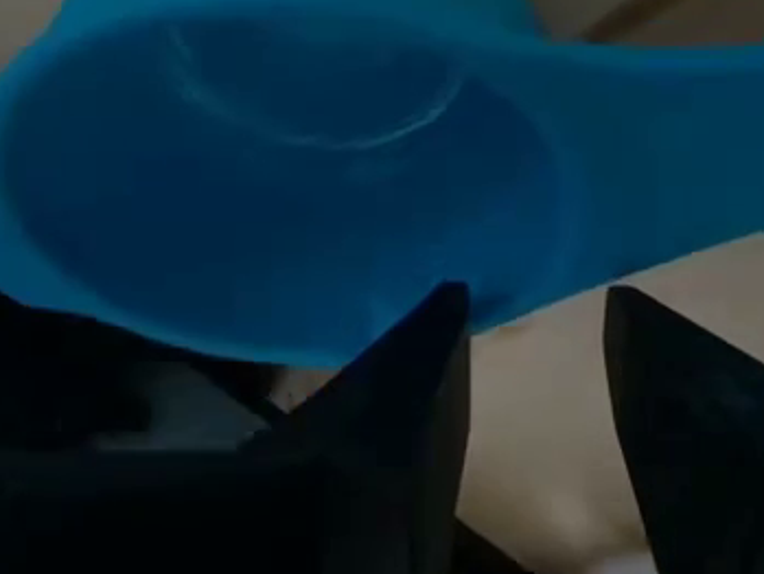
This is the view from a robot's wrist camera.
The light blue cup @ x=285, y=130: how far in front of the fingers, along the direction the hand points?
Projected onto the approach axis, the distance from the fingertips to the light blue cup @ x=285, y=130 comes to 2.8 centimeters.
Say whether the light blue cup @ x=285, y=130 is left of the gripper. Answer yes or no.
yes
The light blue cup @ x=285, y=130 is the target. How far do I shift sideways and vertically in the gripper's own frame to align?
The in-plane displacement from the gripper axis to the light blue cup @ x=285, y=130 amounts to 4.6 centimeters to the left and 2.4 centimeters up.
